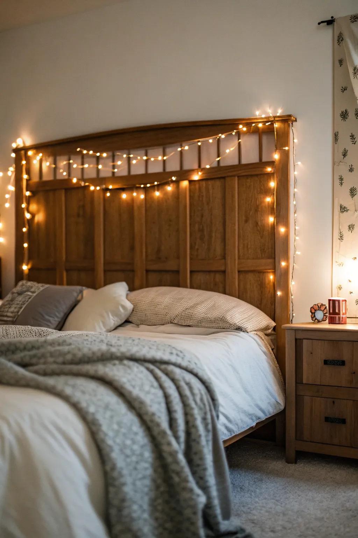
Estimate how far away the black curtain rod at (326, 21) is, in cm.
292.6
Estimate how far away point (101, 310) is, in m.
2.973
